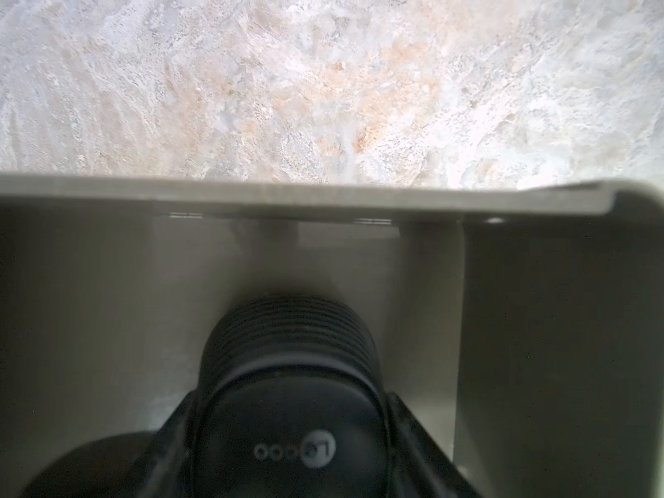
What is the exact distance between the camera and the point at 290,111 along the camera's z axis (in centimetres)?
23.9

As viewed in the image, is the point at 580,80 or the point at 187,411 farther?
the point at 580,80

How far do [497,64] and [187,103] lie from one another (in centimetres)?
27.7

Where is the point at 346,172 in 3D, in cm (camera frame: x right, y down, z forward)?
(1.1, -6.3, 24.9)

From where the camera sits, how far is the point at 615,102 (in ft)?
0.955

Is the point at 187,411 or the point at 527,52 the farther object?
the point at 527,52

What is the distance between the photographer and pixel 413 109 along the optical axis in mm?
259

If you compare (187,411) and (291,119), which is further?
(291,119)

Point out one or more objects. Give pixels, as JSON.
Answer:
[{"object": "black mouse", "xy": [290, 357]}, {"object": "drawer wall", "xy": [307, 198]}]

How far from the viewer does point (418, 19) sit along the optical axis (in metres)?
0.257

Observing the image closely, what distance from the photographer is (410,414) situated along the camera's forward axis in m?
0.080

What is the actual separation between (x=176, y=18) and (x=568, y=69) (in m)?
0.351

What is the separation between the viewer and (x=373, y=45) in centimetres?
25.0

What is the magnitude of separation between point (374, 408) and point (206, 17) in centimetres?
29.1

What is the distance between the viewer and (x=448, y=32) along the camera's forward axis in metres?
0.262

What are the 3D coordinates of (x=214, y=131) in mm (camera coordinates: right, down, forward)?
(-101, -94, 228)

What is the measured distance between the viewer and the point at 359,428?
0.249 feet

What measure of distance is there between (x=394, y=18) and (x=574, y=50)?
0.169 meters
